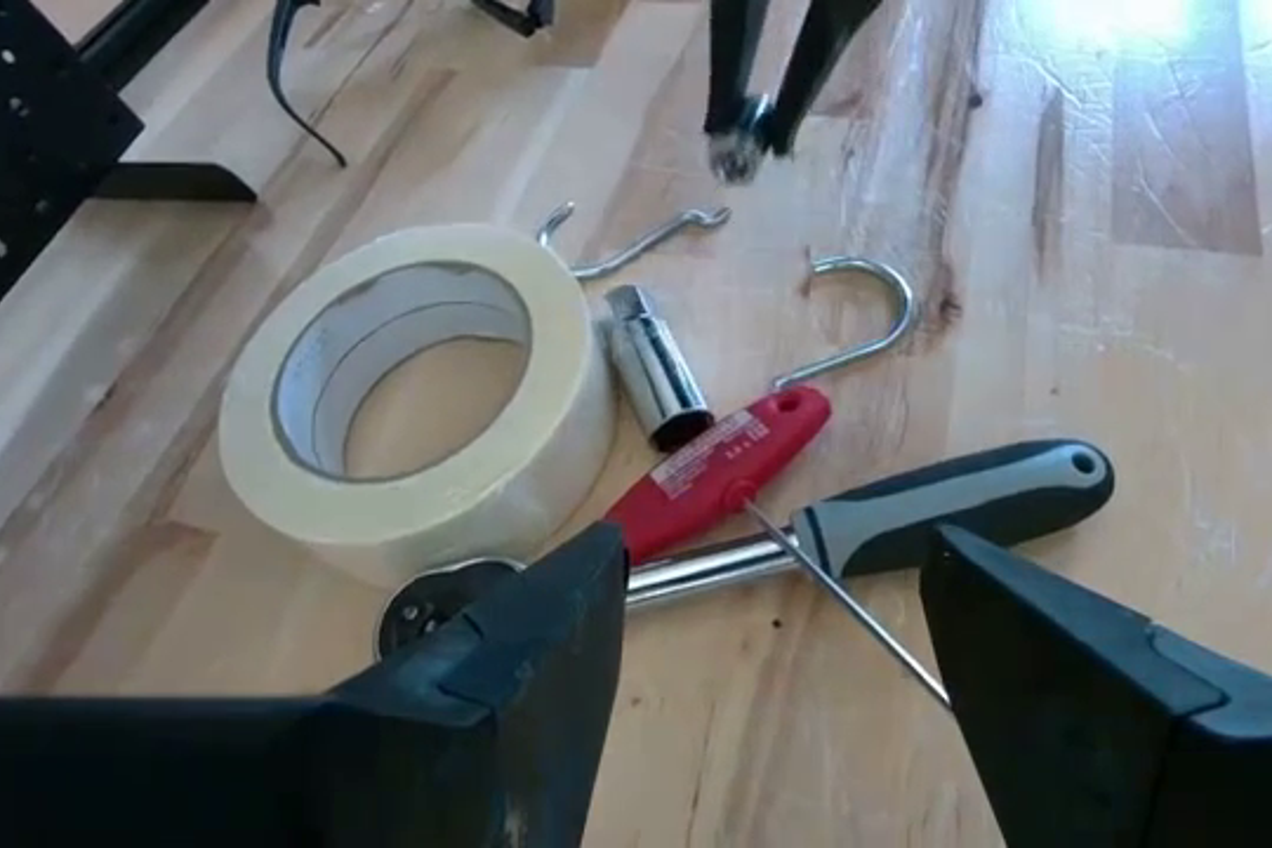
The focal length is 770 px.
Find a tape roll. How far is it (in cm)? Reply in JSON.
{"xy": [439, 283], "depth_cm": 25.3}
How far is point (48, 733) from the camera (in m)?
0.036
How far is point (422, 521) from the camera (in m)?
0.198
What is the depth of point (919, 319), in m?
0.250
